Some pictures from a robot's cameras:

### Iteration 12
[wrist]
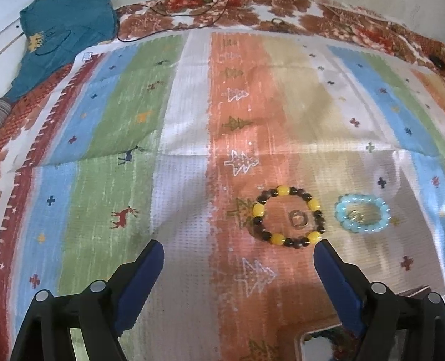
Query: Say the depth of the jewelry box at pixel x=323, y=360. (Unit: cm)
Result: 13.8

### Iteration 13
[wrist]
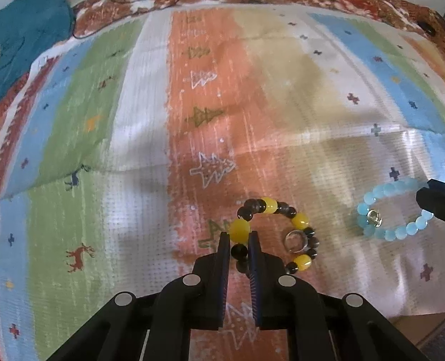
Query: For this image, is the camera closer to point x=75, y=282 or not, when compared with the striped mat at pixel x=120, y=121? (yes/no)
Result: yes
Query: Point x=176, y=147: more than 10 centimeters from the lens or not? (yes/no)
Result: yes
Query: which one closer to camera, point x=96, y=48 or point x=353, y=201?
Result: point x=353, y=201

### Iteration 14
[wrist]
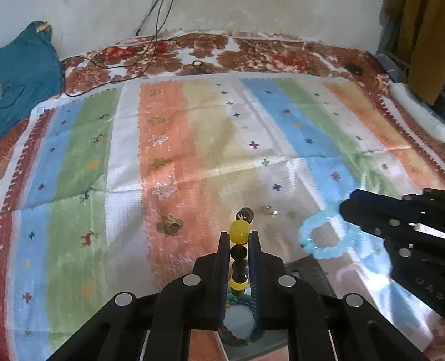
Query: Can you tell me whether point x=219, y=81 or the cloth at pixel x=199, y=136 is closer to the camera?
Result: cloth at pixel x=199, y=136
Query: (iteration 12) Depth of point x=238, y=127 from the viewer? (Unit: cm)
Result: 29.5

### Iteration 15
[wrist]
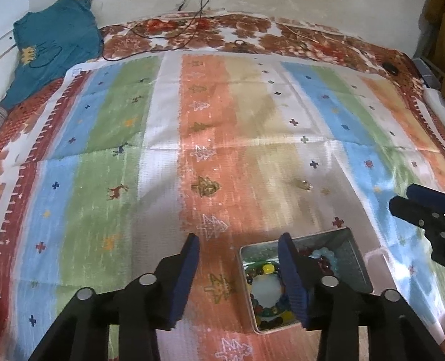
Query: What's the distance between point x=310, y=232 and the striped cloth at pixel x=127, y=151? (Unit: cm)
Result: 32.3
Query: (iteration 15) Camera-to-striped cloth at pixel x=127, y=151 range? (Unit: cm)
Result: 35.2

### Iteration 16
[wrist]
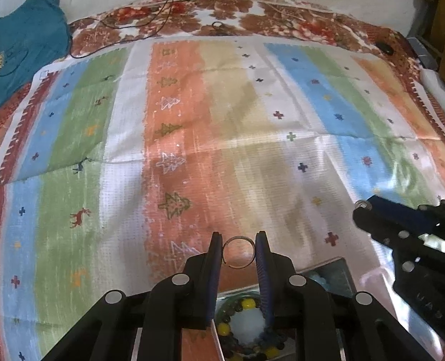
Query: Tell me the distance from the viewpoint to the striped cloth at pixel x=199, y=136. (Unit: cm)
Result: 33.5
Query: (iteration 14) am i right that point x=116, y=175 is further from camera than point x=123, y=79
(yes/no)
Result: no
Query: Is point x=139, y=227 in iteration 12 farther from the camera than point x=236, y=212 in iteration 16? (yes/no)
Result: no
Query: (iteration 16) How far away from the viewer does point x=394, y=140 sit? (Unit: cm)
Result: 37.9
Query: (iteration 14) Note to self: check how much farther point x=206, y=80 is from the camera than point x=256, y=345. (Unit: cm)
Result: 42.8
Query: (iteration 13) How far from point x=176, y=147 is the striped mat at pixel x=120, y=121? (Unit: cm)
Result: 8.4
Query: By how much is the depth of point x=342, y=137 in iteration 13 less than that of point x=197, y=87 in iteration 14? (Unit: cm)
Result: 39.4
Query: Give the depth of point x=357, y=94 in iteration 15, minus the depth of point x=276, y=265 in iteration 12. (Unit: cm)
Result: 37.2
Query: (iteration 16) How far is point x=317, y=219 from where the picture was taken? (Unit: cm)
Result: 27.3
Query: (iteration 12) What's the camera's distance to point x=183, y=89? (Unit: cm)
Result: 34.0
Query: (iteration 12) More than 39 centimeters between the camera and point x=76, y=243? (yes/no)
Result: no
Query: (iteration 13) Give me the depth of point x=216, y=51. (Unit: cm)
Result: 28.7
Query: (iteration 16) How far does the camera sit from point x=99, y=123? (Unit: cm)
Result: 33.8
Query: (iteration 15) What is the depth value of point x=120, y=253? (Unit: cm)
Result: 25.0
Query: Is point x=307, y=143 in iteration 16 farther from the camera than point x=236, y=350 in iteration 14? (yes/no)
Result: yes
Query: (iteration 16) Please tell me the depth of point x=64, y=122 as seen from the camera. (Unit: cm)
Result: 34.2
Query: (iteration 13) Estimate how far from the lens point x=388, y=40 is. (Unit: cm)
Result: 35.6
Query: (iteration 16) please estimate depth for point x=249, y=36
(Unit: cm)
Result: 56.6
